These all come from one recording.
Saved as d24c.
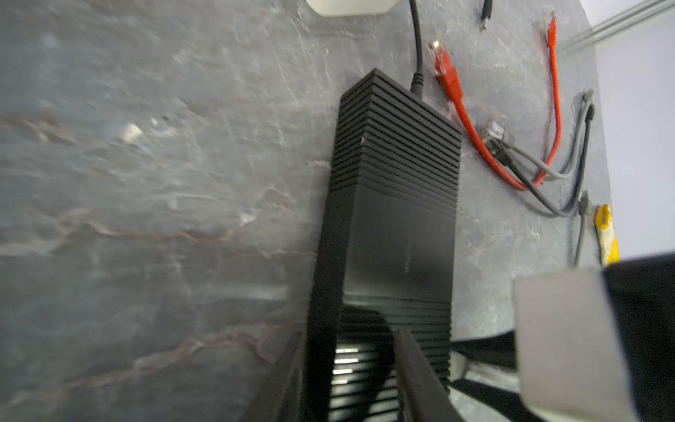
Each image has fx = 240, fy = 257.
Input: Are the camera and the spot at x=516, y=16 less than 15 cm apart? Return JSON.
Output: {"value": false}
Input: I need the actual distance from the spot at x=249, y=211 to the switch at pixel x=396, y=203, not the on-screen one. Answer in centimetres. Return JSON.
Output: {"value_cm": 6.2}
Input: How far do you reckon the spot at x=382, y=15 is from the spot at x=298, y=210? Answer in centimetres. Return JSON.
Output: {"value_cm": 13.0}
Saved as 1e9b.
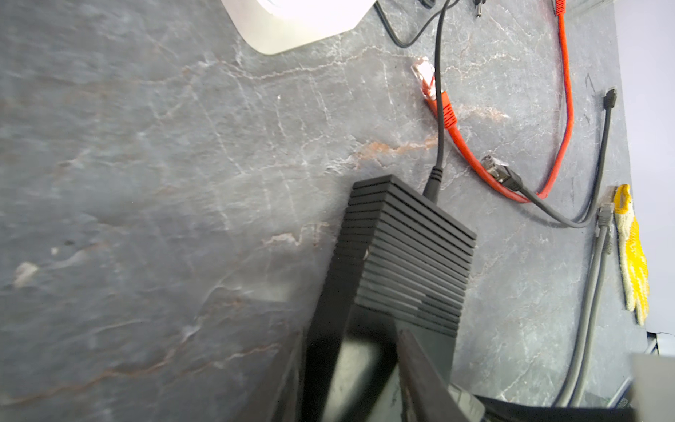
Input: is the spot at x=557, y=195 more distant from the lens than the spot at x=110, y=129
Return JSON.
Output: {"value": true}
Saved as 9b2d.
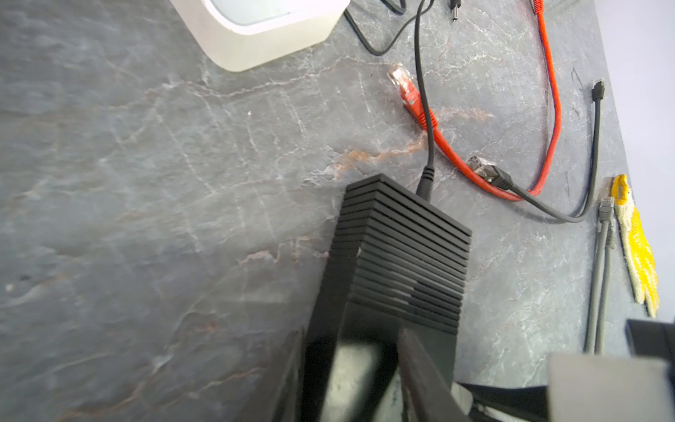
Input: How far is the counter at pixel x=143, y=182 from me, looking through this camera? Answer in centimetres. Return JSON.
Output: {"value_cm": 8.6}
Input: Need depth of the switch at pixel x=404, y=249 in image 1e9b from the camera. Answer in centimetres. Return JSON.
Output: {"value_cm": 10.2}
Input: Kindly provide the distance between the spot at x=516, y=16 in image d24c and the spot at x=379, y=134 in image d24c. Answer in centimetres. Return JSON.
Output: {"value_cm": 32.5}
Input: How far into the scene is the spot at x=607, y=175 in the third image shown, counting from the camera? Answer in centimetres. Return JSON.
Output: {"value_cm": 37.8}
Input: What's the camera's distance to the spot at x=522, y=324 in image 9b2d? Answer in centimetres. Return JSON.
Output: {"value_cm": 19.2}
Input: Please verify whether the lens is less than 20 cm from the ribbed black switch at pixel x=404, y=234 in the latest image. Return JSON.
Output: {"value": true}
